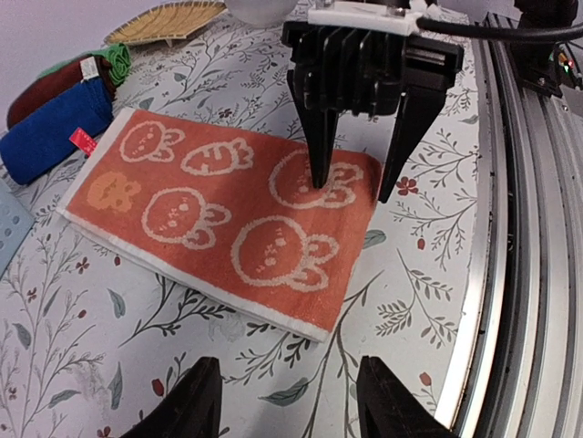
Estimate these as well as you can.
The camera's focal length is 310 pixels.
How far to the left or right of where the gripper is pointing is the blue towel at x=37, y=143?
27.4 centimeters to the left to line up with the blue towel at x=37, y=143.

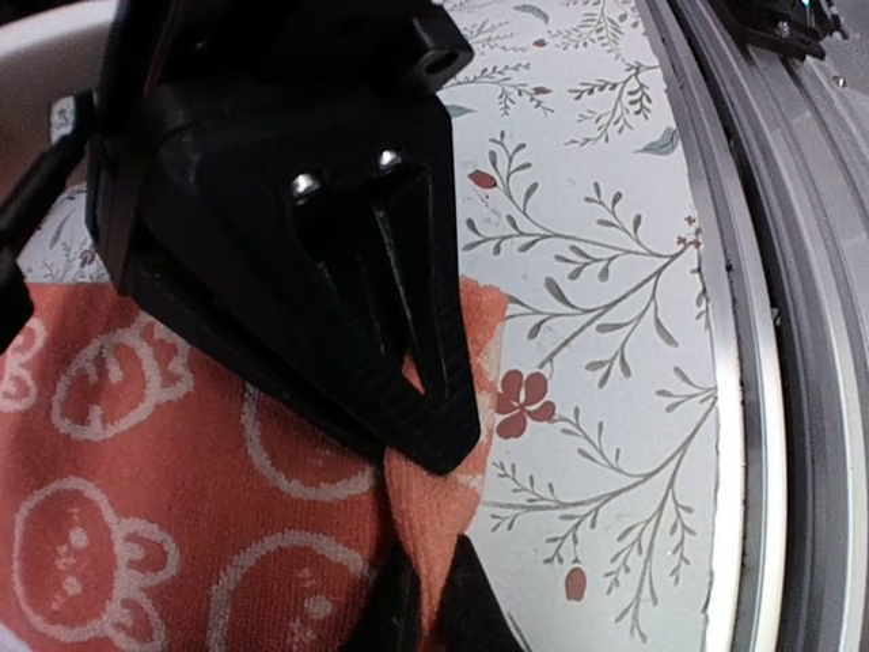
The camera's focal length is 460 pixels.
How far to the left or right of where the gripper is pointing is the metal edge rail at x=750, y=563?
9.9 centimeters to the right to line up with the metal edge rail at x=750, y=563.

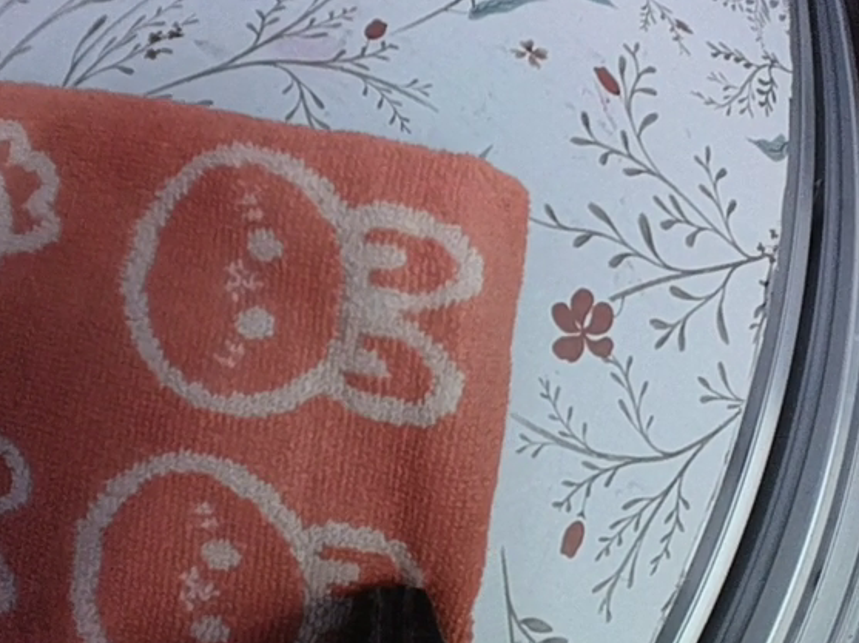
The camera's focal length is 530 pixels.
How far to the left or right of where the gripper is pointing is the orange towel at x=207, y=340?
3.2 centimeters to the left to line up with the orange towel at x=207, y=340.

